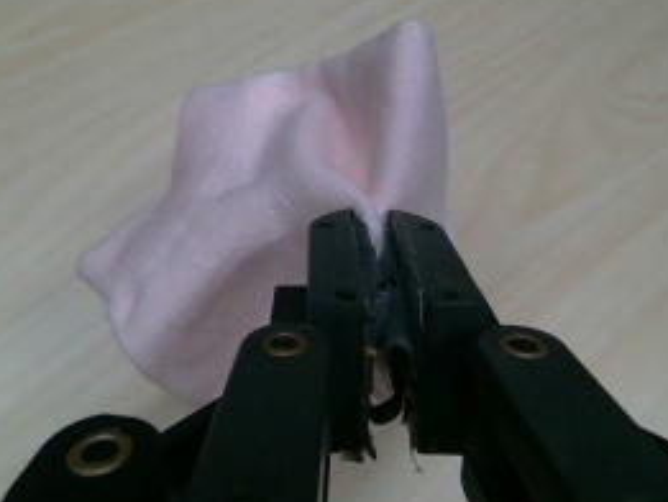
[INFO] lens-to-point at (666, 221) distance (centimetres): 23.2
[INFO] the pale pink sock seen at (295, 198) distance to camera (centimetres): 10.3
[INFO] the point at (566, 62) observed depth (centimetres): 26.1
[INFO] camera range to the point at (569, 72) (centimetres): 25.9
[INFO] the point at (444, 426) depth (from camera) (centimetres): 7.8
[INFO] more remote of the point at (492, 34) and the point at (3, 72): point at (492, 34)
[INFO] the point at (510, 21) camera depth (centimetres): 26.8
